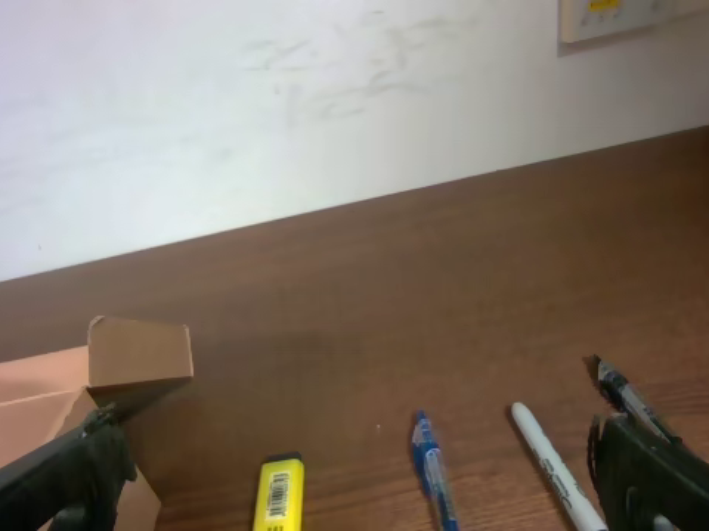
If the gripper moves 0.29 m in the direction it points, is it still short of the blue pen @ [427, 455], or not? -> No.
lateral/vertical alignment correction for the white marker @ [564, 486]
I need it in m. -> 0.104 m to the right, then 0.134 m down.
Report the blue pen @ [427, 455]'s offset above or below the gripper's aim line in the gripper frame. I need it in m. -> 0.144 m down.
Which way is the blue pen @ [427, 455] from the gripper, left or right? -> Right.
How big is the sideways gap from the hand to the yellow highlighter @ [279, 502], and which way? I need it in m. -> 0.045 m to the left.
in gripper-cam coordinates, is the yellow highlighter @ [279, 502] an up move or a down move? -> Down.
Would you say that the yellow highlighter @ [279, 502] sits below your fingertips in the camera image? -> Yes.
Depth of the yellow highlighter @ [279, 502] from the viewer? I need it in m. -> ~0.259 m.
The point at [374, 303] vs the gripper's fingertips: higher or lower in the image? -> Higher.
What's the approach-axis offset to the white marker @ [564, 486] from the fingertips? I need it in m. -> ~0.104 m.
